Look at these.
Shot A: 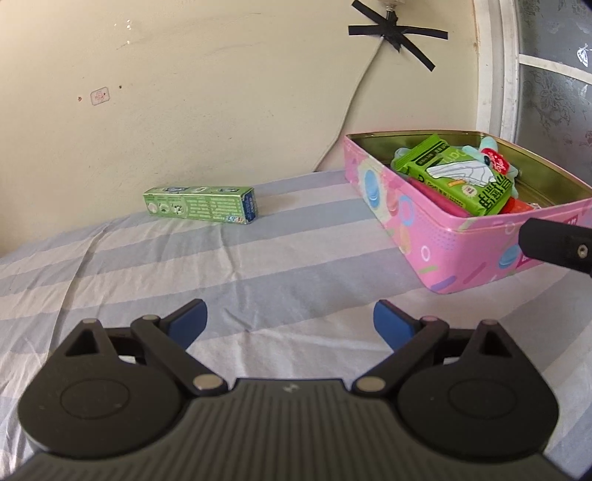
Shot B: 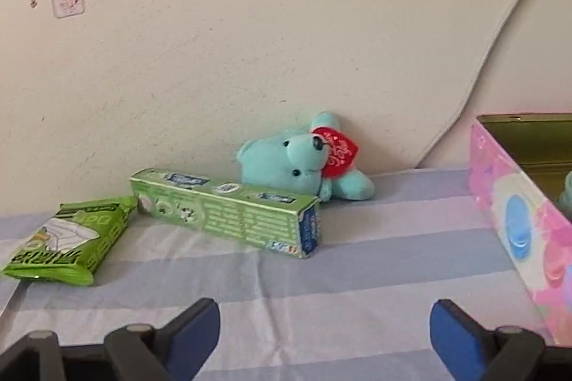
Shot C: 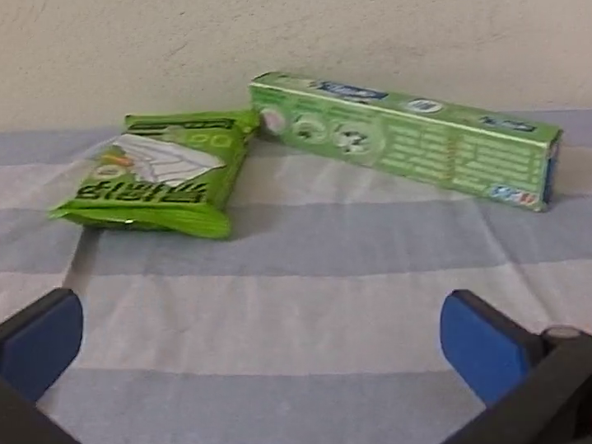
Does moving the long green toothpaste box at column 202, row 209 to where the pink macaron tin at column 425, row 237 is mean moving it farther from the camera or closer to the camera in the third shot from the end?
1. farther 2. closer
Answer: 2
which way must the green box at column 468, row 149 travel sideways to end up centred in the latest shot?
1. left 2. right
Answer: 1
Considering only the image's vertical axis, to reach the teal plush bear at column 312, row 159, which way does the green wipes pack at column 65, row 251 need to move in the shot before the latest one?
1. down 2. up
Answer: 2
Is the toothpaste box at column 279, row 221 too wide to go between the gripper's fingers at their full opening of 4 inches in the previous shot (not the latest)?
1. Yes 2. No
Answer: 2
